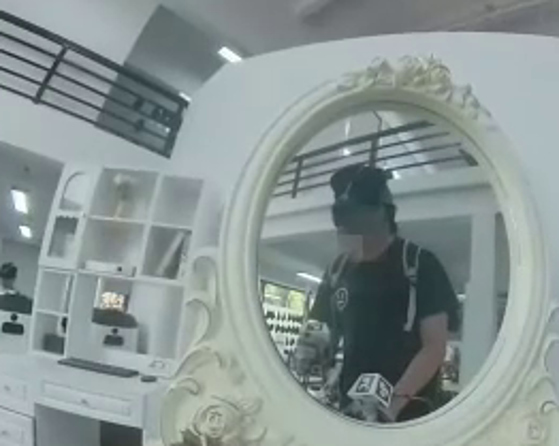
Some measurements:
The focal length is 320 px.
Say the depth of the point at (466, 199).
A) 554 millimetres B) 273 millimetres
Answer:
A
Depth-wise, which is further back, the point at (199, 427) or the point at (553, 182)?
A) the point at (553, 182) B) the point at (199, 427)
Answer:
A
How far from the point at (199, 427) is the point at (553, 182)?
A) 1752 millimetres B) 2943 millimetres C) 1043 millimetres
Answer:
C
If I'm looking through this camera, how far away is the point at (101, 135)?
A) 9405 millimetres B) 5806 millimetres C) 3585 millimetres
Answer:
C
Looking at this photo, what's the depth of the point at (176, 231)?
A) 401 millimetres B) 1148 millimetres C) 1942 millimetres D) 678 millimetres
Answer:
C
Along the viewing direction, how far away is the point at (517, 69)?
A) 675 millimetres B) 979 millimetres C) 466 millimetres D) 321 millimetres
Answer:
B
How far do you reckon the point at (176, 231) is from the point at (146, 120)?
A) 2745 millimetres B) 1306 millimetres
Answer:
A
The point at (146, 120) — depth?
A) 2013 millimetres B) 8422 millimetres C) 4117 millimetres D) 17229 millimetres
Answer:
C
